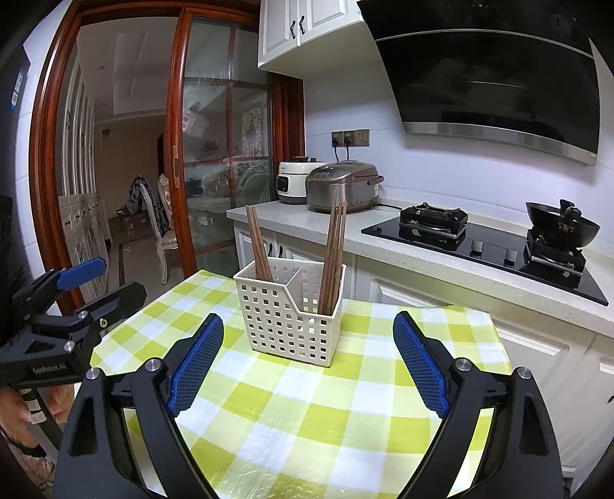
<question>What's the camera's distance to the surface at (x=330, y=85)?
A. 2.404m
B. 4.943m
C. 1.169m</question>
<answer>C</answer>
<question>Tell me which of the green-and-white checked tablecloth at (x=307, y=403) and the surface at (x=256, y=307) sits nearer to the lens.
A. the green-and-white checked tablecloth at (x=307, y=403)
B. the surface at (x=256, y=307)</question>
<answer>A</answer>
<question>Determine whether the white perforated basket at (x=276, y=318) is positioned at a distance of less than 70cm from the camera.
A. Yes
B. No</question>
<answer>A</answer>
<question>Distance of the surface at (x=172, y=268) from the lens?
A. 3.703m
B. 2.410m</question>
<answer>B</answer>
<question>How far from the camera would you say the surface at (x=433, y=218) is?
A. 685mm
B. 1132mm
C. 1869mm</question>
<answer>A</answer>
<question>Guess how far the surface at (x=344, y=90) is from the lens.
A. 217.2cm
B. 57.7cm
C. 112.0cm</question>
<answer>C</answer>
